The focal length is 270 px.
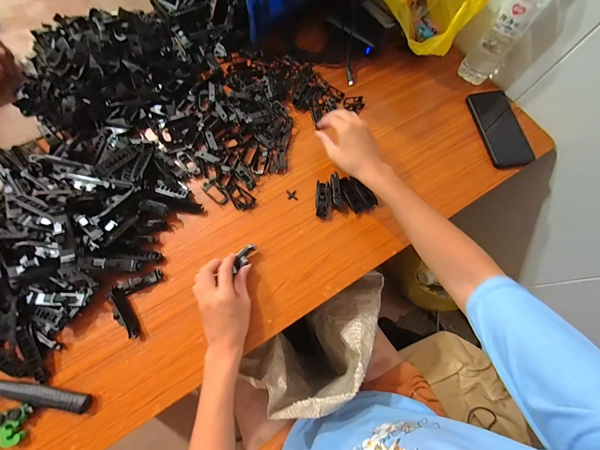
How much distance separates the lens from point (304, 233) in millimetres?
443

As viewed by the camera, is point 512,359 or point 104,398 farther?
point 104,398

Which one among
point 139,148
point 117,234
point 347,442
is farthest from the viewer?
point 139,148

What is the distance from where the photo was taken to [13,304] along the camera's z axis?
366 mm

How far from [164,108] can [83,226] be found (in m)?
0.255

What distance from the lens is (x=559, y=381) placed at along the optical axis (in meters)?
0.216

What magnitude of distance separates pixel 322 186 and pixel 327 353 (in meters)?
0.360

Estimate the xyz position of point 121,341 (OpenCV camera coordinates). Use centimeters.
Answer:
(-25.9, 16.9, 38.6)

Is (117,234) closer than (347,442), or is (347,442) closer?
(347,442)

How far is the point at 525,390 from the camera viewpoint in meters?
0.240

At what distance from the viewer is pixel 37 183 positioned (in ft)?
1.323

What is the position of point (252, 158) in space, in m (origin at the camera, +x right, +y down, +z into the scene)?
(-0.085, -0.118, 0.474)

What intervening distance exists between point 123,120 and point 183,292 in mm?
331

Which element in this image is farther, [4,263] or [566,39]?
[566,39]

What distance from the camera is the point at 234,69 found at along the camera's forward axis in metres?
0.543

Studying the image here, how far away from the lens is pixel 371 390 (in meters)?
0.500

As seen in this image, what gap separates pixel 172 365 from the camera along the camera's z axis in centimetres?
38.2

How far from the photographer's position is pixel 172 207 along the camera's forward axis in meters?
0.441

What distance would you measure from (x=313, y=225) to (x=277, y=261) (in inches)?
3.36

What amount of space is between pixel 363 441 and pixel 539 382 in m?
0.208

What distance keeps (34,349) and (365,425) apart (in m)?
0.466

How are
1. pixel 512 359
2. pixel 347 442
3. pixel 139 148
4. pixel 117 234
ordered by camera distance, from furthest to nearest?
pixel 139 148 → pixel 117 234 → pixel 347 442 → pixel 512 359

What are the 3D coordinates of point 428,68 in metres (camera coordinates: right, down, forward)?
(0.266, -0.324, 0.549)
